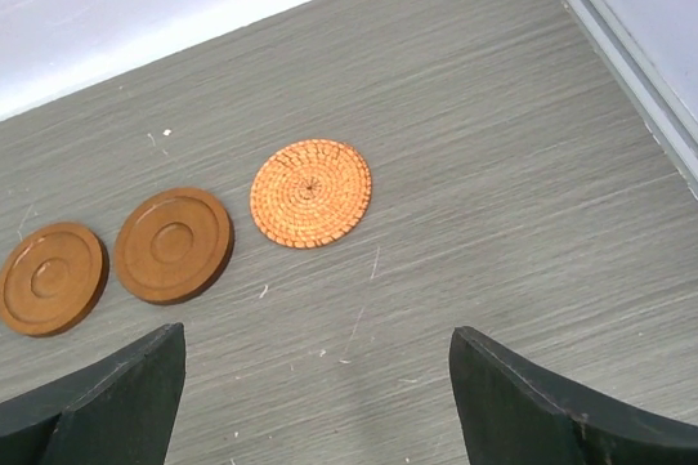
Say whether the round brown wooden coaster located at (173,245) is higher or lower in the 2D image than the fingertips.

In the 2D image, the round brown wooden coaster located at (173,245) appears higher than the fingertips.

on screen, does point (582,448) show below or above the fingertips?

Point (582,448) appears below the fingertips in the photo.

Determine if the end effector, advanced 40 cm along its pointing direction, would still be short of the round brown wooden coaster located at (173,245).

No.

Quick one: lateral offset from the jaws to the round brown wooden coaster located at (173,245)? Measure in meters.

My estimate is 0.13 m to the left.

